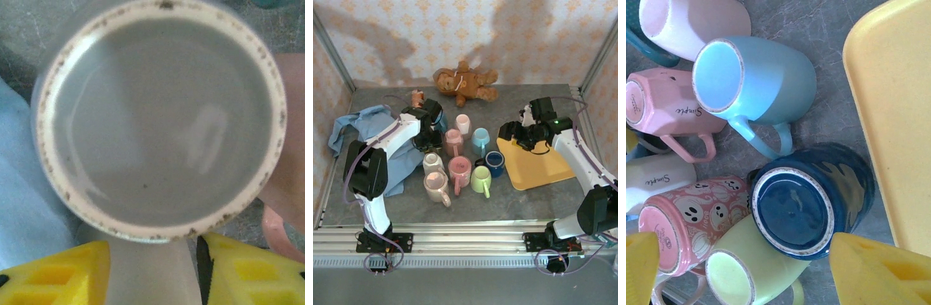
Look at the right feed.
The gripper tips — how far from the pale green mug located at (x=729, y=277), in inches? roughly 5.8 inches
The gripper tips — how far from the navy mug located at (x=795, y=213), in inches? roughly 4.2 inches
